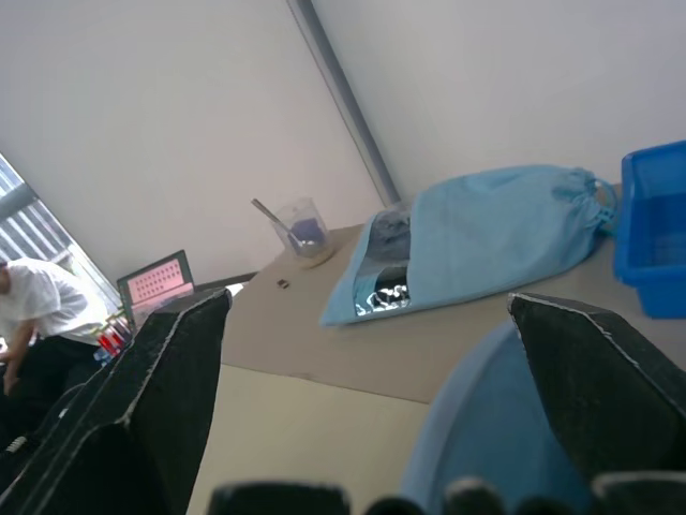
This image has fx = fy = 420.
The segment joining the surface at (615, 218) and the surface at (418, 298) has a length of 22.8 centimetres.
Seen from the camera, the surface at (285, 240) lies at a depth of 80.4 centimetres.
The camera is separated from the surface at (418, 298) by 50.0 centimetres.
From where the picture was taken, the surface at (662, 377) is about 6.0 centimetres away.
distance from the surface at (662, 377) to the surface at (285, 240) is roughly 75.9 centimetres
